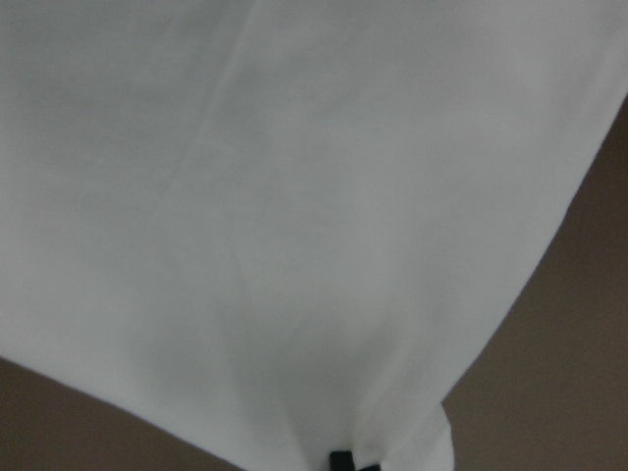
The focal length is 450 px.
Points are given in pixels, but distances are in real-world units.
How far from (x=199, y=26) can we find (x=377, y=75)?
7.2 centimetres

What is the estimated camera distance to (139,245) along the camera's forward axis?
18.7cm

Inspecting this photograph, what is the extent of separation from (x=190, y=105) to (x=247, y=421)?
125 millimetres

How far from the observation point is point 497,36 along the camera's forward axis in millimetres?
187

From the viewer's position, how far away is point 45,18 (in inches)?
6.29

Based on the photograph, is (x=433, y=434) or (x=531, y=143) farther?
(x=531, y=143)

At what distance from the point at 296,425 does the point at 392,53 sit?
0.151 m

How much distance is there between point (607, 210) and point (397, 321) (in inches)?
4.05

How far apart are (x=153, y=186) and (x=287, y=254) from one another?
6.1 centimetres

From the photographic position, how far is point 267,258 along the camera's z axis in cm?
19.0

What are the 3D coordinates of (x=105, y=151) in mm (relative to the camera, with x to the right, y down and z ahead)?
(-83, -33, 180)

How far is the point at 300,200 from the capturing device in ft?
0.621

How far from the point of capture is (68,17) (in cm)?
16.1

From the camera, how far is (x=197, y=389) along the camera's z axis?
181 mm

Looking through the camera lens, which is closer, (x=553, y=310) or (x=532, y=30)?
(x=532, y=30)

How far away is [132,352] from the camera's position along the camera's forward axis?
18.4 cm

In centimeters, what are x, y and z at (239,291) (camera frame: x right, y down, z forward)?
(-3.1, 2.4, 18.7)

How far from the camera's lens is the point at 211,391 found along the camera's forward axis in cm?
18.0

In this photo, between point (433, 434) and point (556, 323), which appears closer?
point (433, 434)

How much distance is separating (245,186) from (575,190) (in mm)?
137

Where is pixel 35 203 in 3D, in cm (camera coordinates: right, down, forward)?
(-11.1, -1.2, 18.0)
